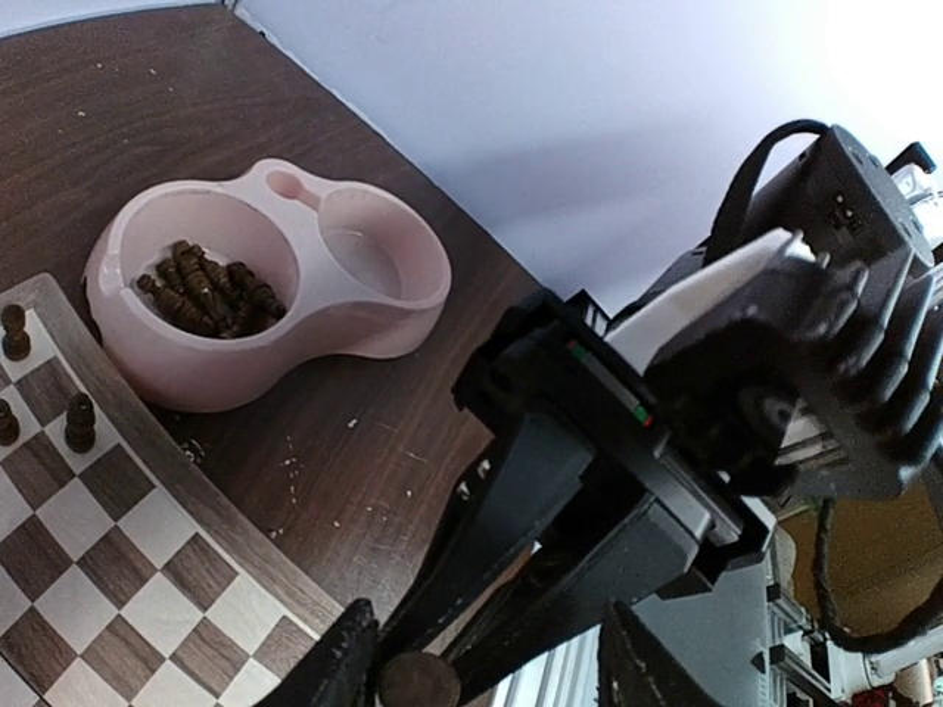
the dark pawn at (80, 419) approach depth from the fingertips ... 8.0 cm.
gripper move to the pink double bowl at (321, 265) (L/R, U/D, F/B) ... Left 11.7 cm; up 1.7 cm; forward 26.3 cm.
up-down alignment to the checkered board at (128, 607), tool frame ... Down 8.2 cm.
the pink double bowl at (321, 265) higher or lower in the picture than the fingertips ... Higher.
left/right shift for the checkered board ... Left 16.4 cm.
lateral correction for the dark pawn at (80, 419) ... Left.
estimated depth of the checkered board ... 16.9 cm.
